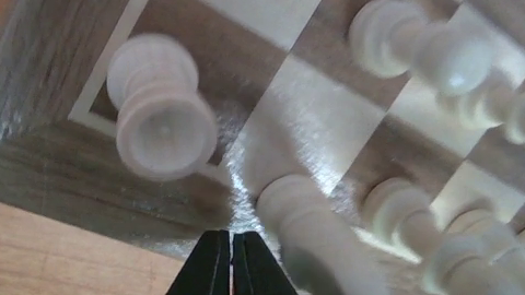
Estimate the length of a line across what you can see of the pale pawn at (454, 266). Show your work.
Physical size ≈ 1.5 cm
Edge pixels: (430, 292), (479, 242)
Apparent size = sqrt((479 - 430)^2 + (292 - 242)^2) = 70 px
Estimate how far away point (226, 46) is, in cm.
8.7
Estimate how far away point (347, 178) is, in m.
0.106
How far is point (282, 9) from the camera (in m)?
0.087
